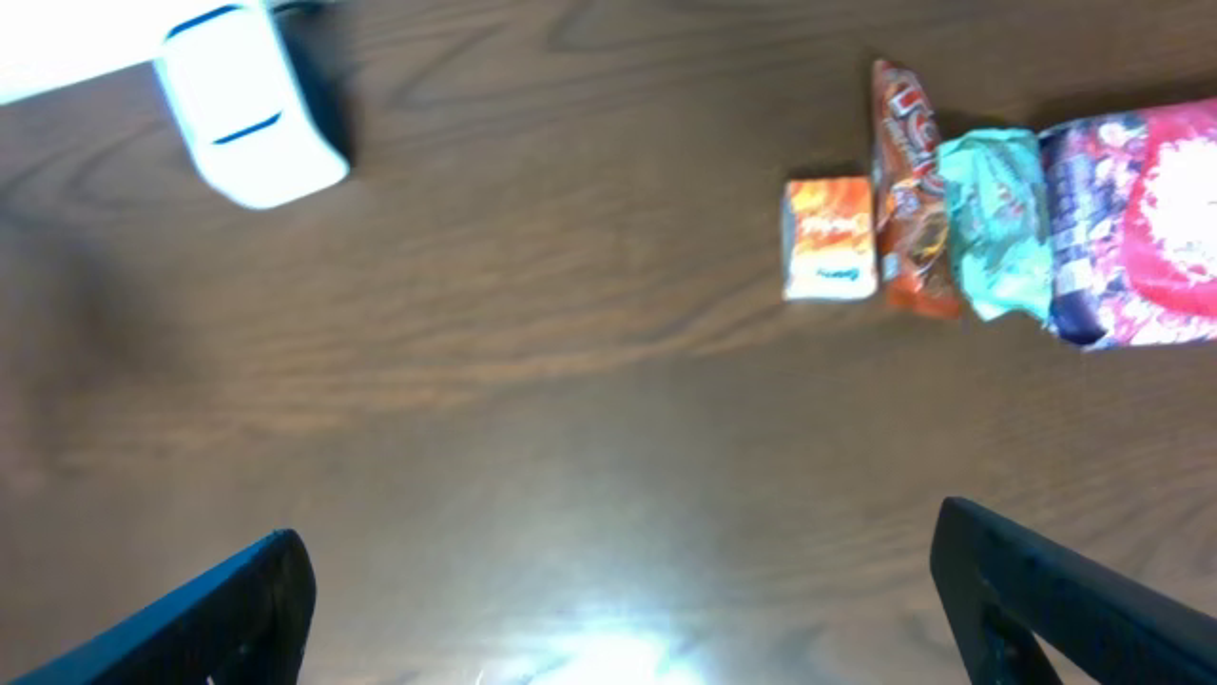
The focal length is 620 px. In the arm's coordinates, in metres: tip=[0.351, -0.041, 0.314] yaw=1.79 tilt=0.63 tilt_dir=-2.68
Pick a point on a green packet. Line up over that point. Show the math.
Green packet: pixel (991, 170)
Going straight down, the gripper lands at: (691, 481)
Gap right in the picture ≈ 0.182 m
Gap up in the picture ≈ 0.181 m
Picture right, in the arm's axes = (cos(yaw), sin(yaw)) = (cos(1.79), sin(1.79)) = (-0.217, 0.976)
Picture up, in the arm's axes = (-sin(yaw), cos(yaw)) = (-0.976, -0.217)
Move = gap right × picture right + gap up × picture up = 0.182 × (-0.217, 0.976) + 0.181 × (-0.976, -0.217) = (-0.216, 0.138) m
Target = tip + move = (0.351, -0.041) + (-0.216, 0.138) = (0.135, 0.097) m
Distance to move = √((-0.216)² + 0.138²) = 0.256 m
Lined up already (within 0.02 m)? 0.256 ≥ 0.02, so no
